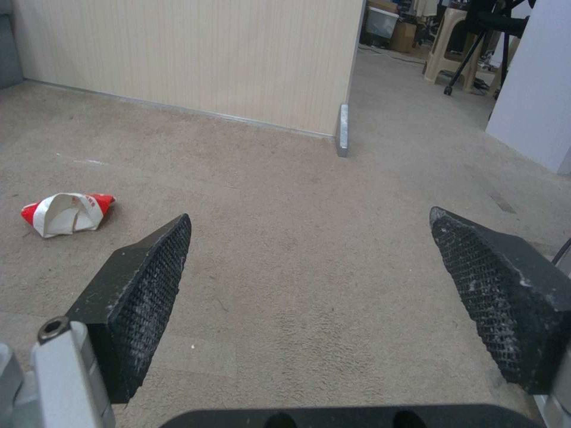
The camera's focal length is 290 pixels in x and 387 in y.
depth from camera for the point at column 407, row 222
approximately 33.1 inches
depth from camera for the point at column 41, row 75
approximately 46.7 inches
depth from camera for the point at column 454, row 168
approximately 46.7 inches
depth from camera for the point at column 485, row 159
approximately 52.6 inches
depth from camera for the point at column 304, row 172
approximately 37.9 inches
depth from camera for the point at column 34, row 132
approximately 34.5 inches
